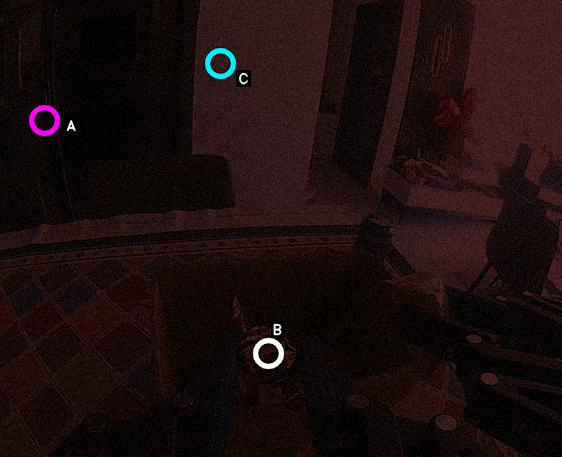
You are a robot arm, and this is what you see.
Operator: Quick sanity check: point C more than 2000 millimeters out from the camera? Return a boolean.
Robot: false
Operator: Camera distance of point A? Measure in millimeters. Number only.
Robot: 1049
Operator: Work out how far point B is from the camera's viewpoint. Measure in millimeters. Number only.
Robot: 106
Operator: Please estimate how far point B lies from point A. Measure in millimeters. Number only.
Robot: 1623
